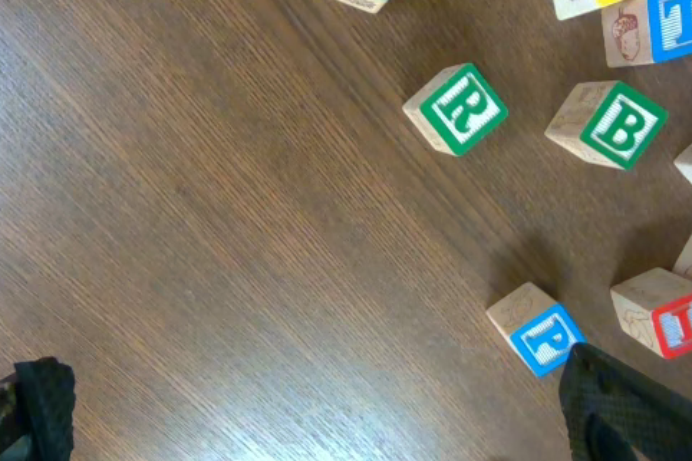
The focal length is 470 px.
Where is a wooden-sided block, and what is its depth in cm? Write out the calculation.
Pixel: (665, 308)
Edges: (650, 270), (682, 353)
Size in pixels = √((682 - 650)² + (353 - 270)²) = 89 px
Physical size ≈ 4.4 cm
Depth = focal length × physical size / size in pixels = 470 × 4.4 / 89 = 23.2 cm
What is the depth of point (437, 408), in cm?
27.5
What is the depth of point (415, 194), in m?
0.245
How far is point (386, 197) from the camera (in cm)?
24.5
